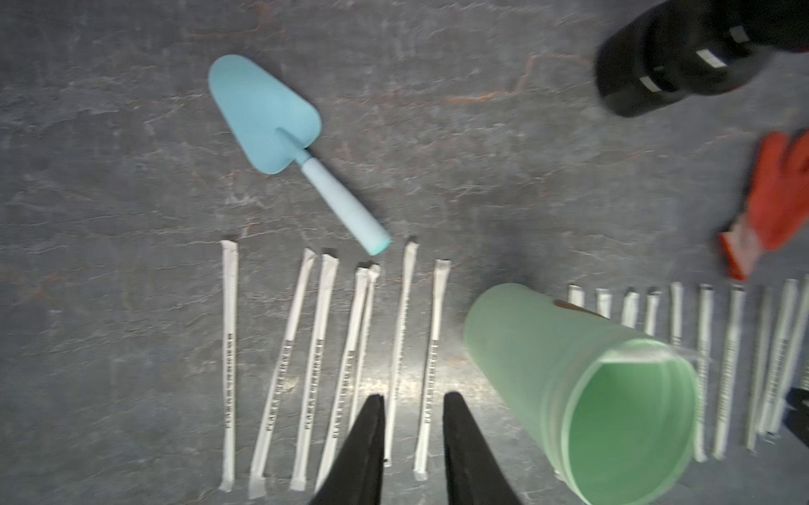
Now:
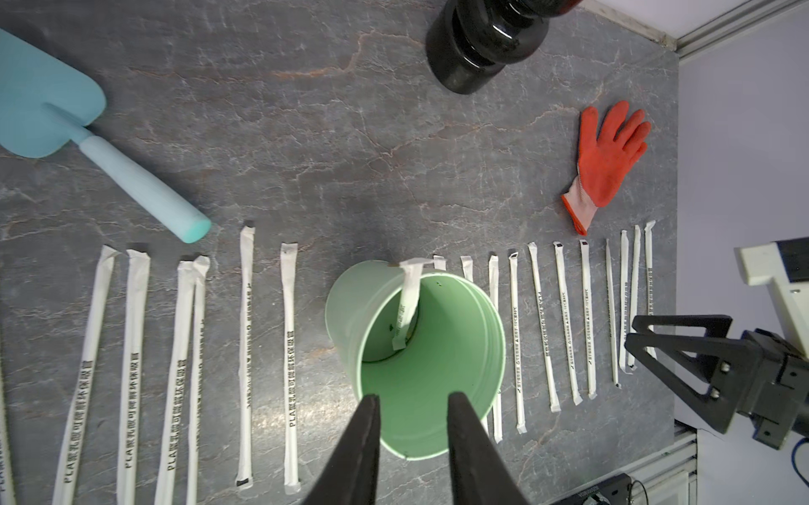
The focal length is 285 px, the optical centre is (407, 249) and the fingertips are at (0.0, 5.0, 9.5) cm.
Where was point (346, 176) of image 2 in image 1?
[499, 200]
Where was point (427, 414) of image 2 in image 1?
[588, 460]
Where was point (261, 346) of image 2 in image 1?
[409, 348]
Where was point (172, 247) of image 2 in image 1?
[353, 254]
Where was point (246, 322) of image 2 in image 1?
[401, 326]
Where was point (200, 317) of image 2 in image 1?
[368, 316]
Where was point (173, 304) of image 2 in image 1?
[349, 303]
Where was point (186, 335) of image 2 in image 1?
[356, 330]
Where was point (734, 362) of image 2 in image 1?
out of view
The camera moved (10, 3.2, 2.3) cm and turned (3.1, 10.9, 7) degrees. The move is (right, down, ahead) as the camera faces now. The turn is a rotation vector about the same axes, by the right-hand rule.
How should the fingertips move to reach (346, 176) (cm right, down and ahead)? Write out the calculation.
In image 1: (499, 200)
Lens distortion: small
Corrected for the turn = (499, 200) rotated by (-3.1, -10.9, -7) degrees = (436, 210)
Disparity in x = 436 − 346 = 90 px
Pixels from centre = 436 − 407 = 29 px
Depth = (focal length × move right − pixels from centre × move ahead) ÷ disparity = (285 × 10 − 29 × 2.3) ÷ 90 = (2850 − 66.7) ÷ 90 = 2783.3 ÷ 90 = 30.9 cm
Right of the camera ≈ -6.7 cm
Down from the camera ≈ -7.4 cm
From the fingertips = (right, down, depth) − fingertips = (-6.7, -7.4, 30.9) − (0.0, 5.0, 9.5) = (-6.7, -12.4, 21.4) cm
Would the fingertips close on that exact spot? no
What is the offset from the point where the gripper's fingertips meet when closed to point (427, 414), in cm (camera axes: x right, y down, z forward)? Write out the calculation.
In image 1: (588, 460)
Lens distortion: small
Corrected for the turn = (588, 460) rotated by (-3.1, -10.9, -7) degrees = (547, 442)
Disparity in x = 547 − 427 = 120 px
Pixels from centre = 547 − 407 = 140 px
Depth = (focal length × move right − pixels from centre × move ahead) ÷ disparity = (285 × 10 − 140 × 2.3) ÷ 120 = (2850 − 322) ÷ 120 = 2528 ÷ 120 = 21.1 cm
Right of the camera ≈ 1.4 cm
Down from the camera ≈ 11.5 cm
From the fingertips = (right, down, depth) − fingertips = (1.4, 11.5, 21.1) − (0.0, 5.0, 9.5) = (1.4, 6.5, 11.6) cm
Would the fingertips close on that exact spot? no
